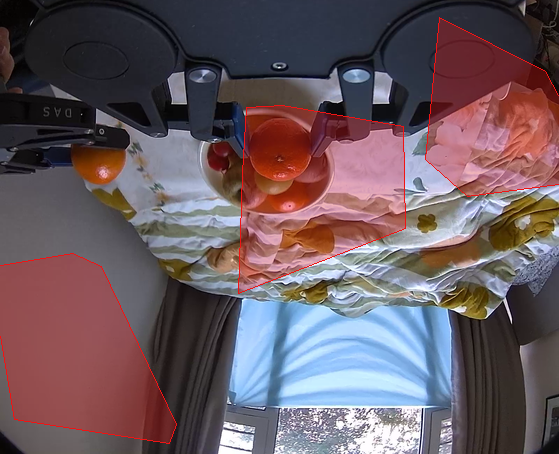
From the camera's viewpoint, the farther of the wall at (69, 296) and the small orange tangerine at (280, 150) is the wall.
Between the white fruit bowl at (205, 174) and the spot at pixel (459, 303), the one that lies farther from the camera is the spot at pixel (459, 303).
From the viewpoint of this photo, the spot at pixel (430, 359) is 115 centimetres away.
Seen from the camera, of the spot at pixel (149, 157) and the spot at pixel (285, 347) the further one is the spot at pixel (285, 347).
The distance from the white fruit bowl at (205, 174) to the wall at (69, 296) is 81 centimetres.
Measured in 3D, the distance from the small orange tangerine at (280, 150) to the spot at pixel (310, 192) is 28 centimetres.
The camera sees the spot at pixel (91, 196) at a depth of 84 centimetres.
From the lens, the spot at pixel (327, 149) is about 32 centimetres away.
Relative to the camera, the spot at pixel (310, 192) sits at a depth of 40 centimetres.
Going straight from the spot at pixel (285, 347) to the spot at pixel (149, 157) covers 133 centimetres.
